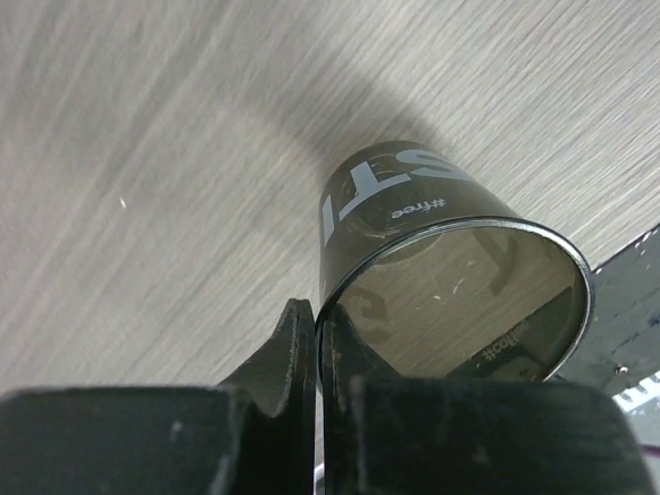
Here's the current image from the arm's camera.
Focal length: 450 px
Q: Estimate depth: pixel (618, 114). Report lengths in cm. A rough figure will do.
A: 20 cm
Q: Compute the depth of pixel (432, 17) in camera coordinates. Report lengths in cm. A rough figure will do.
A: 18 cm
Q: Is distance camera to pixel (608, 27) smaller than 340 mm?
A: Yep
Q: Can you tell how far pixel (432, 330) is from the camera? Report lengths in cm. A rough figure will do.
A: 18 cm
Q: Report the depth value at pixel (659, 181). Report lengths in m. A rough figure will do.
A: 0.22 m
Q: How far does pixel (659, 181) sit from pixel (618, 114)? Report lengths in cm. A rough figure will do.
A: 5 cm
